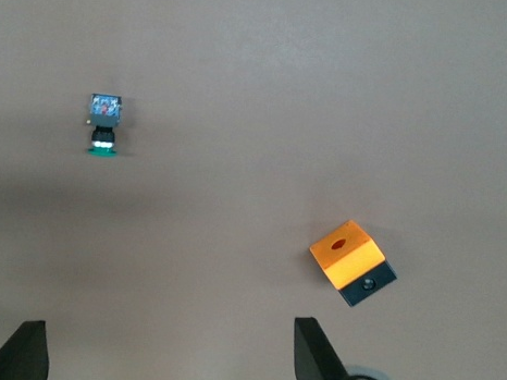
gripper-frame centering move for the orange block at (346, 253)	20.0 centimetres to the right, 8.3 centimetres down
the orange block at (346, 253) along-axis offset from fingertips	35.3 centimetres
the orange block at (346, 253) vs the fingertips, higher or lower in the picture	higher
